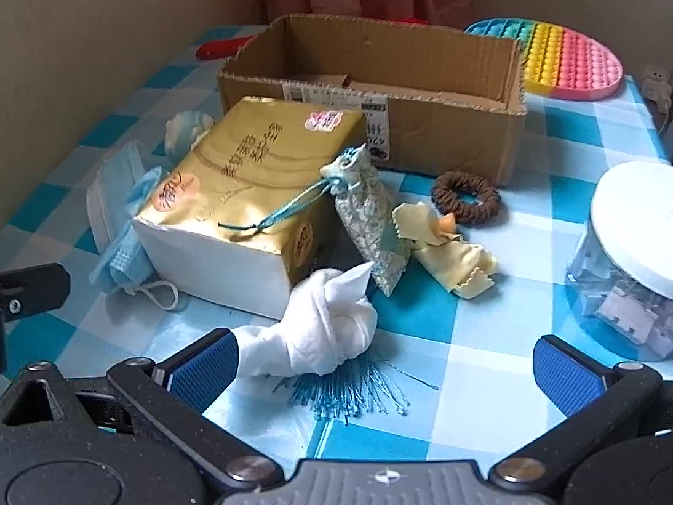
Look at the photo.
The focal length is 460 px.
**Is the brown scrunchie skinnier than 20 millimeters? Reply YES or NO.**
NO.

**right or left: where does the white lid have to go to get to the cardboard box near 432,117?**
left

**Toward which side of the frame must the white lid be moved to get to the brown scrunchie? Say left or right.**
left

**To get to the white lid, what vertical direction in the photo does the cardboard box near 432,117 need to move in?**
down

